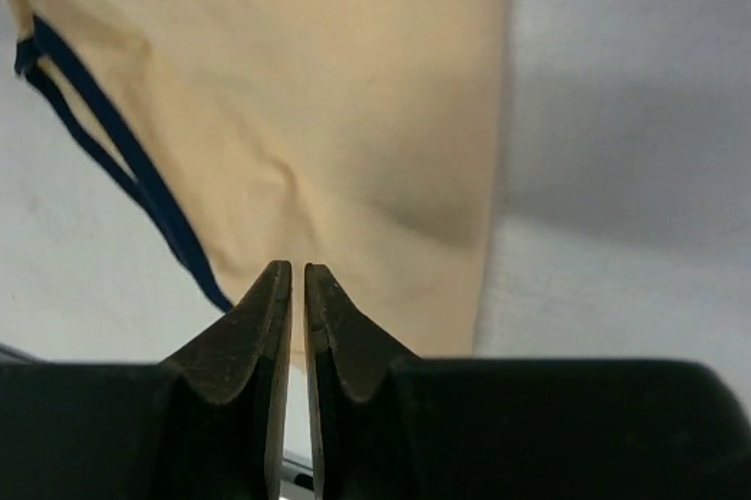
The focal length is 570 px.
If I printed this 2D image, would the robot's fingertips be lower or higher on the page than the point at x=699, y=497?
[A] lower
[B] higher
[B] higher
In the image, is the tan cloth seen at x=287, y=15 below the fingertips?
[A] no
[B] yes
[A] no
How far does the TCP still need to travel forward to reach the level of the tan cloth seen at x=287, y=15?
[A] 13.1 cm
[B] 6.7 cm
[B] 6.7 cm
